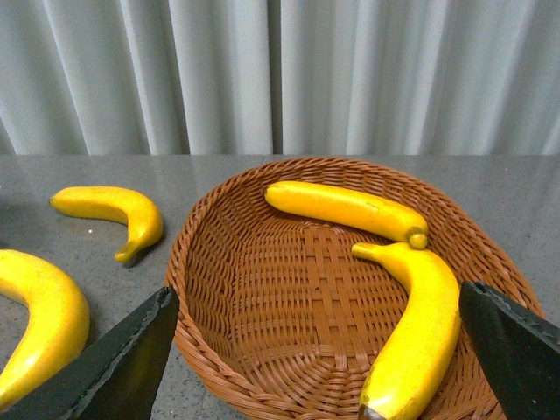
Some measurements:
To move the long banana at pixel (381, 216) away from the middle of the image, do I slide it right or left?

Right.

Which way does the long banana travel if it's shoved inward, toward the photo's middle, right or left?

Left.

